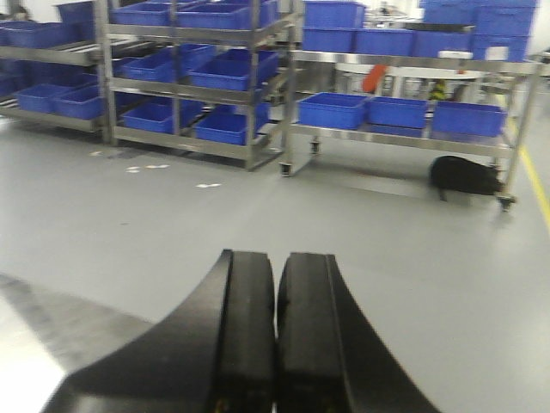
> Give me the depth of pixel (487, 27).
around 2.44 meters
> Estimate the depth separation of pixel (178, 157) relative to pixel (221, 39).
around 0.48 meters
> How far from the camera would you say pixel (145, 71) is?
around 3.13 meters
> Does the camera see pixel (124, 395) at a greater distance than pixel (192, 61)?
no
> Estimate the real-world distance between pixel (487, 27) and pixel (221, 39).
around 1.60 meters
